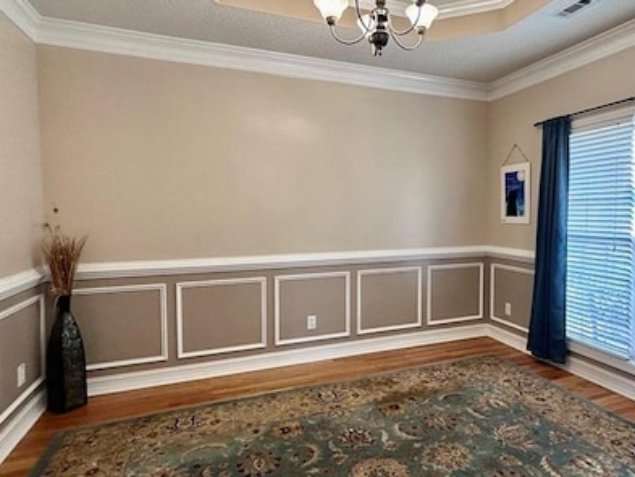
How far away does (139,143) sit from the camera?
12.3 feet

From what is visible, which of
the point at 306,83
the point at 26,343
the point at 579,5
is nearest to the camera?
the point at 579,5

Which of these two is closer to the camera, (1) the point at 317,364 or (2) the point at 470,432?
(2) the point at 470,432

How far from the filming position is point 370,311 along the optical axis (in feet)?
14.2

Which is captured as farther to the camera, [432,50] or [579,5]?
[432,50]

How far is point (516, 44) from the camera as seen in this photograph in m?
3.31

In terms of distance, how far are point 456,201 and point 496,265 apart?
0.85 m

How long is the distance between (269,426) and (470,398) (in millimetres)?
1472

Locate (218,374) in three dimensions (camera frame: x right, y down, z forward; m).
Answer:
(-0.80, 1.18, 3.96)

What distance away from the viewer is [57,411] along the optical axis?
347cm

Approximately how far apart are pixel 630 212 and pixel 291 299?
118 inches

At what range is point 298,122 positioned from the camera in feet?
13.4

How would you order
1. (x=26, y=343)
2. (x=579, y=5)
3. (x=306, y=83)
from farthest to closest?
(x=306, y=83), (x=26, y=343), (x=579, y=5)

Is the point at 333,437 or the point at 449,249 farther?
the point at 449,249

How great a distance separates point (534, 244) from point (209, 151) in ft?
10.3

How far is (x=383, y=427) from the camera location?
2.79m

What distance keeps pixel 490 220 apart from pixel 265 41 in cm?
291

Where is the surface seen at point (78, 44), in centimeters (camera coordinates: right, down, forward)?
(-173, -146, 360)

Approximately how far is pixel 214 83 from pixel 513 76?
2.89 metres

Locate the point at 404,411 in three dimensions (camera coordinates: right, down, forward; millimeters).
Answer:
(645, 1229, 2983)

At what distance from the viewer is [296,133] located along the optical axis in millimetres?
4080

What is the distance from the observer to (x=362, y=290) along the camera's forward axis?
14.1ft

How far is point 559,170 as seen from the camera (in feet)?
11.4
